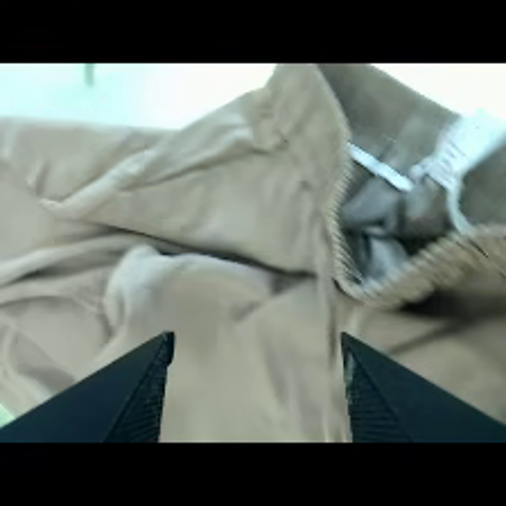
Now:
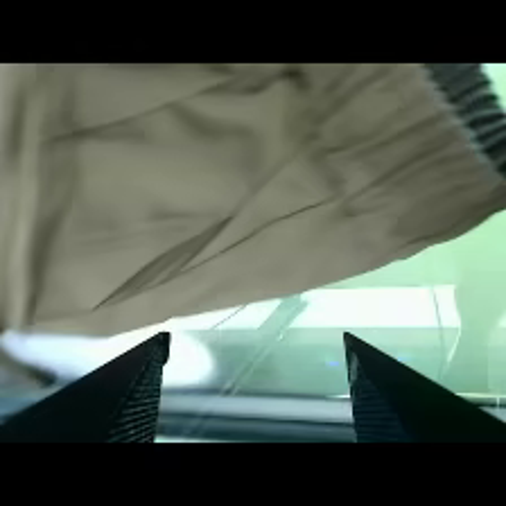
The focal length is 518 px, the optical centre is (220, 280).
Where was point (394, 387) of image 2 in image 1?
on the gripper
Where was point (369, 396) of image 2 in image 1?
on the gripper
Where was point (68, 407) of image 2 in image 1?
on the gripper
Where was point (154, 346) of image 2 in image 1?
on the gripper
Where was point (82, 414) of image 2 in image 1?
on the gripper
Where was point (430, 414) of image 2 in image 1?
on the gripper
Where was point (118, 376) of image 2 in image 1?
on the gripper
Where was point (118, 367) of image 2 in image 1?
on the gripper
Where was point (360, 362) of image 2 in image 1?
on the gripper
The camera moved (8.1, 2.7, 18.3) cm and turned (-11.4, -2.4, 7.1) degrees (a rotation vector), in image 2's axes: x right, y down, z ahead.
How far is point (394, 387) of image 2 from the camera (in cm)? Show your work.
In image 1: it moves with the camera, so can't triangulate
Depth ≈ 12.4 cm
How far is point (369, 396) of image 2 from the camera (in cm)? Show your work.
In image 1: it moves with the camera, so can't triangulate
Depth ≈ 14.1 cm
